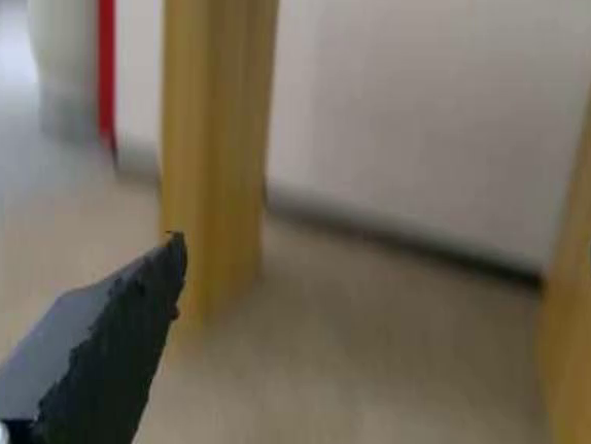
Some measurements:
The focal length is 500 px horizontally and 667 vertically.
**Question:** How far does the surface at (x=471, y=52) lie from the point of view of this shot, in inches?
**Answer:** 45.9 inches from the camera.

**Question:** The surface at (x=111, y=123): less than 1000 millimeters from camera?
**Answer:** nope

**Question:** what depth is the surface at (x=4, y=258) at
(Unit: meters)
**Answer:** It's 1.007 meters away.

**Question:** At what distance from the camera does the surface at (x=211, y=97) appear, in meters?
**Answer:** Roughly 0.832 meters.

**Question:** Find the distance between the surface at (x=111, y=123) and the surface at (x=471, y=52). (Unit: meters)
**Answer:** Just about 1.110 meters.

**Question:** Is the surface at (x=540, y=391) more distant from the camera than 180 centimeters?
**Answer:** nope

